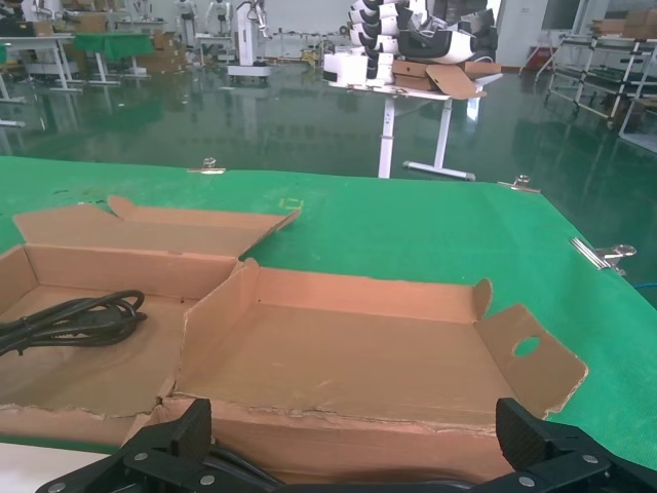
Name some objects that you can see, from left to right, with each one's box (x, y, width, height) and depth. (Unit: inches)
1. green table: [0, 157, 657, 311], 22.3 in
2. black power cable: [0, 291, 147, 65], 13.9 in
3. cardboard box: [0, 197, 296, 248], 15.8 in
4. white table: [0, 443, 106, 50], 10.4 in
5. white table: [0, 34, 81, 66], 161.4 in
6. cardboard box: [32, 22, 21, 15], 158.5 in
7. cardboard box: [75, 12, 33, 21], 172.5 in
8. cardboard box: [153, 260, 434, 221], 12.4 in
9. metal binder clip: [188, 157, 39, 18], 30.4 in
10. white table: [195, 33, 40, 34], 186.5 in
11. white robot: [228, 0, 43, 80], 173.0 in
12. white table: [328, 74, 174, 107], 62.3 in
13. cardboard box: [392, 61, 95, 39], 57.7 in
14. metal binder clip: [498, 175, 42, 18], 29.0 in
15. metal shelf rack: [545, 35, 112, 94], 161.3 in
16. metal binder clip: [571, 238, 66, 37], 19.8 in
17. cardboard box: [591, 20, 35, 16], 144.5 in

